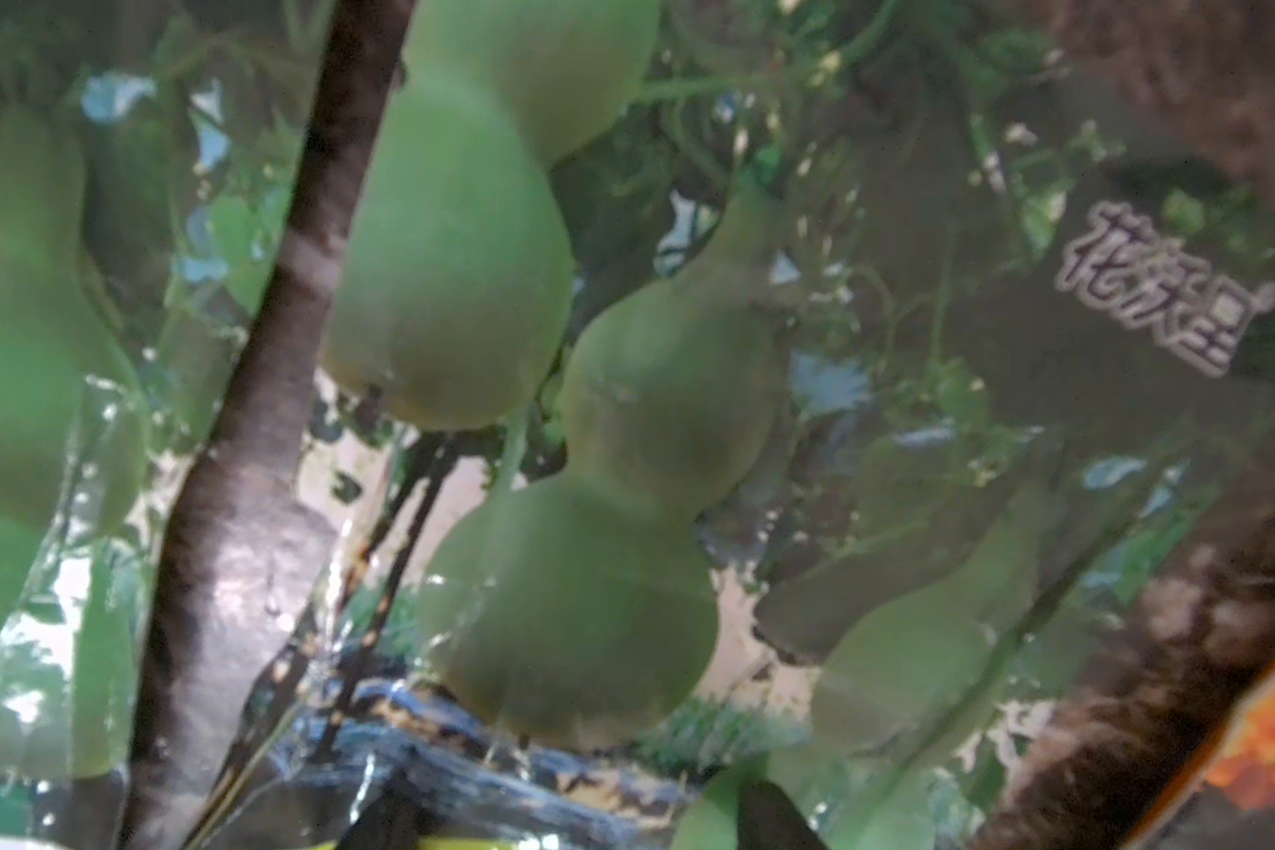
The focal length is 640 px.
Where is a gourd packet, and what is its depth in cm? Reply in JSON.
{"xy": [815, 346], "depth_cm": 7.7}
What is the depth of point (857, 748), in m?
0.092
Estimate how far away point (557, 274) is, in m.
0.072
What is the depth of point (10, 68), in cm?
6.5
